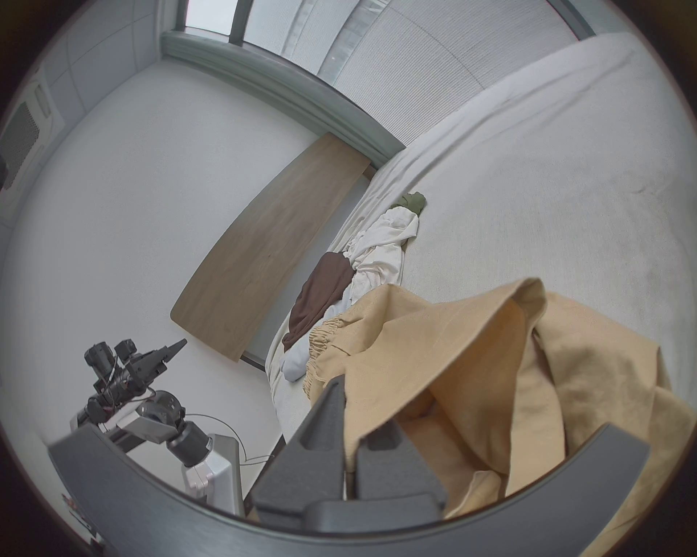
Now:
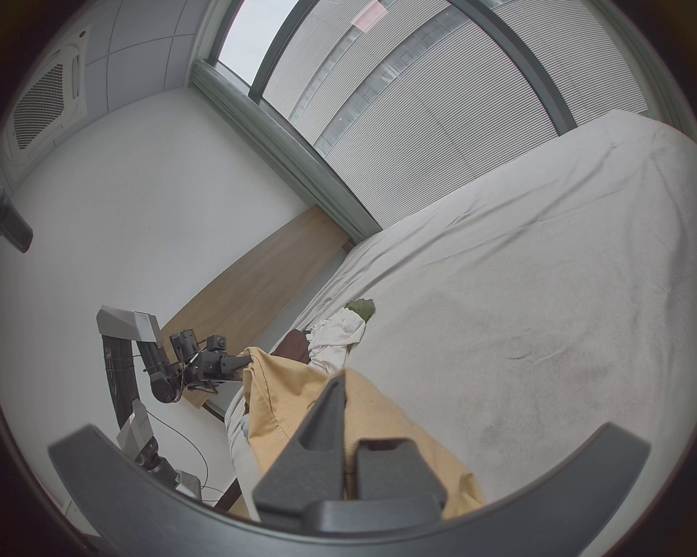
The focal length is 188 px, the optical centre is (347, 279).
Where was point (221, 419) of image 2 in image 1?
[262, 368]
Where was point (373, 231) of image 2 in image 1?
[396, 149]
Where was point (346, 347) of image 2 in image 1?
[401, 244]
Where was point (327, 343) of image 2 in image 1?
[375, 244]
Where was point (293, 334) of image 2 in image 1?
[328, 257]
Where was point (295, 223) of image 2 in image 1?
[308, 153]
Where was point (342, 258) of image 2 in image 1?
[366, 183]
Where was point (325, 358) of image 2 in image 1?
[377, 259]
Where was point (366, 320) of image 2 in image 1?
[418, 213]
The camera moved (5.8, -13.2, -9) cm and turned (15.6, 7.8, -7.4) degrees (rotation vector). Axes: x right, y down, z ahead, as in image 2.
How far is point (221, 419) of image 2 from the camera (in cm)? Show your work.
Same point in image 1: (262, 368)
Lens distortion: too large to triangulate
Depth ≈ 68.2 cm
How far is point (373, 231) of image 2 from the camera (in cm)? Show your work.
Same point in image 1: (396, 149)
Lens distortion: too large to triangulate
Depth ≈ 138.2 cm
